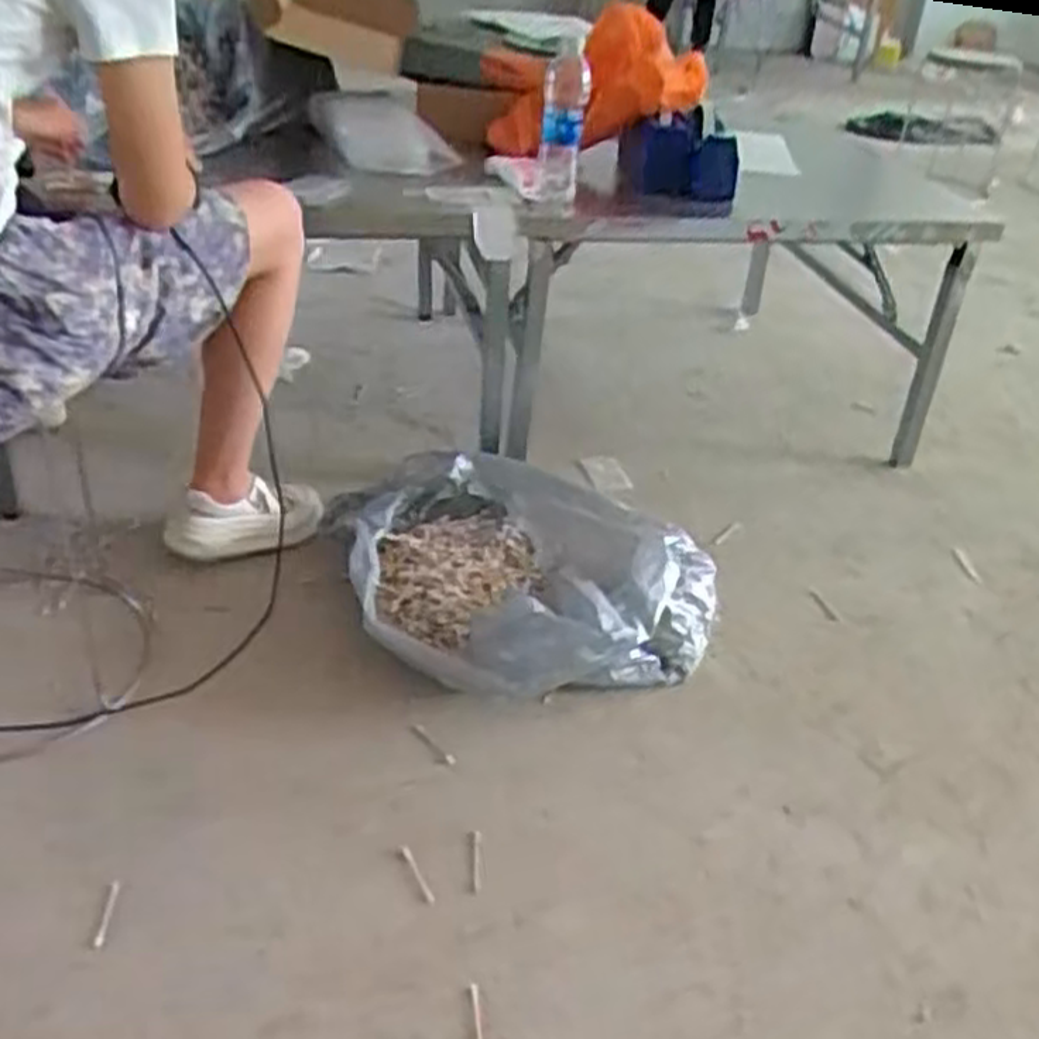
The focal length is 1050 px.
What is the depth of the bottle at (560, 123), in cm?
150.3
